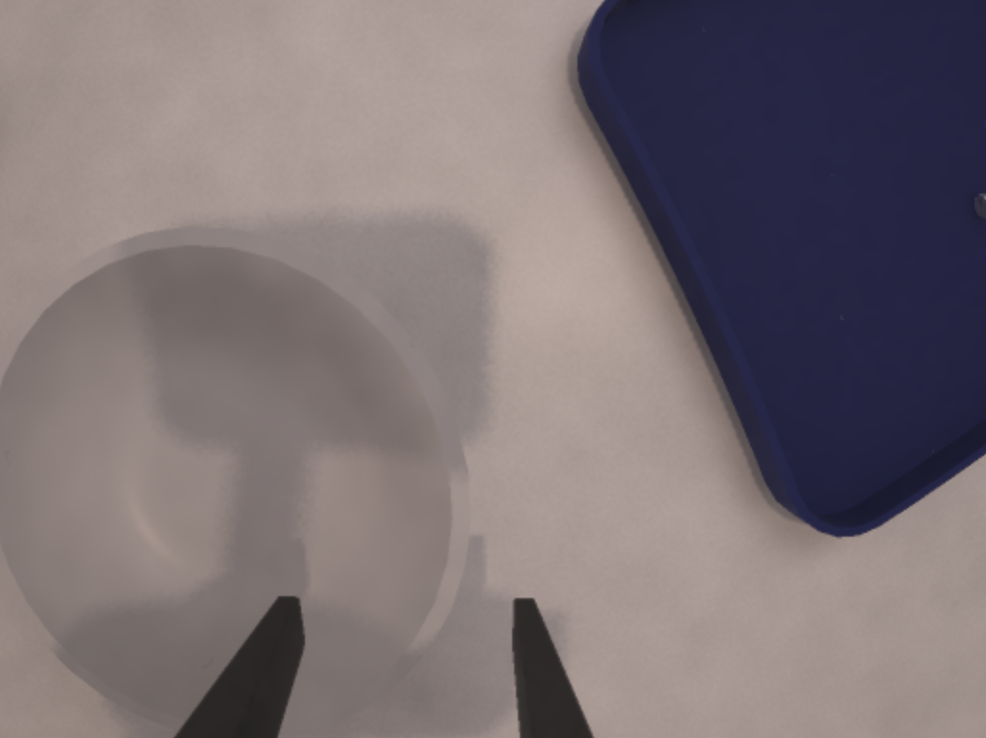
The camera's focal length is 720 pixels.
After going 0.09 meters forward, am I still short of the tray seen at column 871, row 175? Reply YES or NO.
NO

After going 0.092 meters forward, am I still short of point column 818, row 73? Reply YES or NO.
NO

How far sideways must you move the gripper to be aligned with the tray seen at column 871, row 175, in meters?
0.096 meters right, roughly.

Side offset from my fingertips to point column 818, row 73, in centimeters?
8.4 centimeters right to line up with point column 818, row 73.

